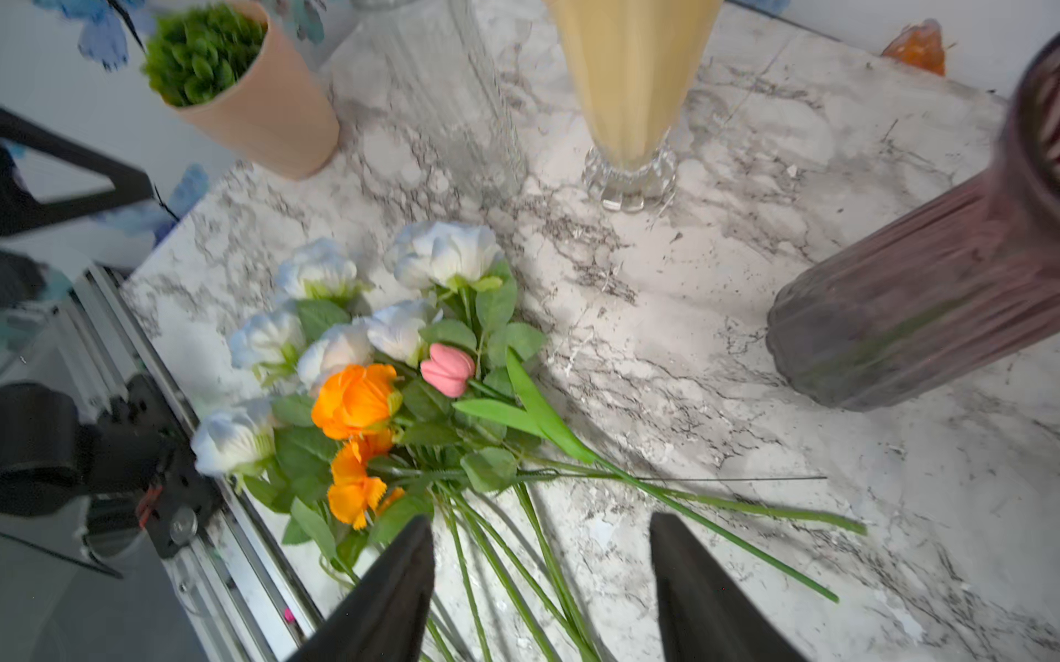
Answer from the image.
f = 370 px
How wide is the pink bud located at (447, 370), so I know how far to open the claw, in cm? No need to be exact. I'd put it at 3 cm.
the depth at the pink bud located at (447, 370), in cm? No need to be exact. It's 29 cm away.
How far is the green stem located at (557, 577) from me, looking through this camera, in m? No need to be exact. 0.28 m.
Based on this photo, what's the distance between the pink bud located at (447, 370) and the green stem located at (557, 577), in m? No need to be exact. Approximately 0.17 m.
